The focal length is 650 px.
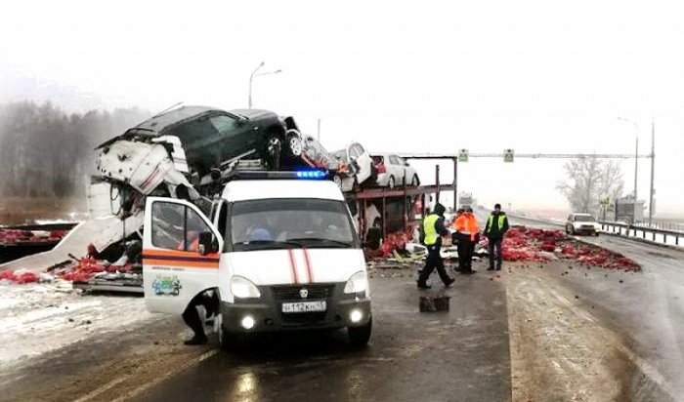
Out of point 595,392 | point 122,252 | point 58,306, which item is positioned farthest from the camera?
point 122,252

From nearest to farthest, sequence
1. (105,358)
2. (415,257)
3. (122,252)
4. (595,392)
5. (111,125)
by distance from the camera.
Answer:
(595,392)
(105,358)
(122,252)
(415,257)
(111,125)

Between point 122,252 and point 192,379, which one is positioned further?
point 122,252

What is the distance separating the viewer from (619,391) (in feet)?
19.3

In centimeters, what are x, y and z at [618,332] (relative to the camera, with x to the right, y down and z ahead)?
(368, 175, 873)

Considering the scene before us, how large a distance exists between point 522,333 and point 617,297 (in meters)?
4.66

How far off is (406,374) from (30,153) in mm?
31660

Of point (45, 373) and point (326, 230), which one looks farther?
point (326, 230)

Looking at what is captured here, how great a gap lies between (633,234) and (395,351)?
3669 cm

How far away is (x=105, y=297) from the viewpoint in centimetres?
1223

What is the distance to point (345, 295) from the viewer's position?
727cm

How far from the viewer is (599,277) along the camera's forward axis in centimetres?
1552

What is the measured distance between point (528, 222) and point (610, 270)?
4311cm

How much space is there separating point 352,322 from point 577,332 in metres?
3.30

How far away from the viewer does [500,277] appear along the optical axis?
15.0 m

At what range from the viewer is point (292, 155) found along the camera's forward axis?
53.6 ft

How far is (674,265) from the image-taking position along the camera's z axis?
19.7 meters

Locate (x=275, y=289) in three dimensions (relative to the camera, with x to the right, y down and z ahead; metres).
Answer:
(-0.72, 0.95, 7.04)

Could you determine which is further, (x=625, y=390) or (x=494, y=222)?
(x=494, y=222)

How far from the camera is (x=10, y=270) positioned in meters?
14.4

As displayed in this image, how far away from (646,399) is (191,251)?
5024 millimetres

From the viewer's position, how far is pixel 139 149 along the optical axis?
1390cm

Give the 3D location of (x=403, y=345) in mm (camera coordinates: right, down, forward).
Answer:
(737, 1751, 7902)
